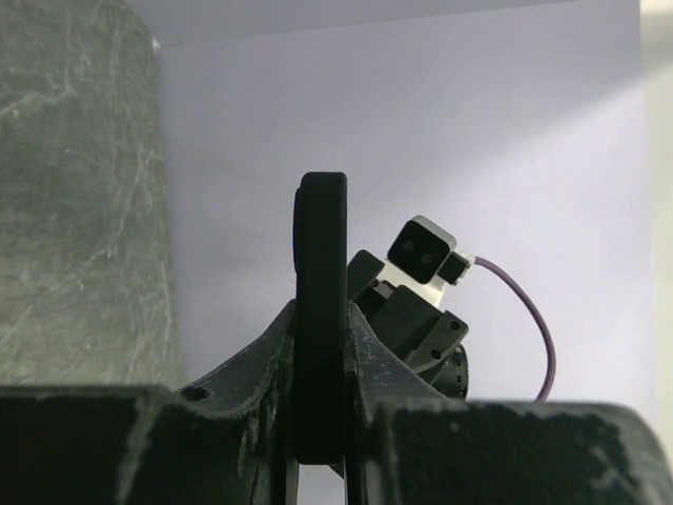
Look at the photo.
As seen in the photo, which lies farther from the camera: the point at (194,342) or the point at (263,423)? Answer in JSON.
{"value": "point at (194,342)"}
As seen in the photo, which lies farther from the camera: the point at (239,216) or the point at (29,403)? Answer in JSON.
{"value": "point at (239,216)"}
As seen in the photo, which lies farther from the camera: the point at (34,56) or the point at (664,330)? Answer in JSON.
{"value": "point at (664,330)"}
Please report the distance between the lens and the point at (139,330). [mm] Answer in JSON.
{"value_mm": 638}
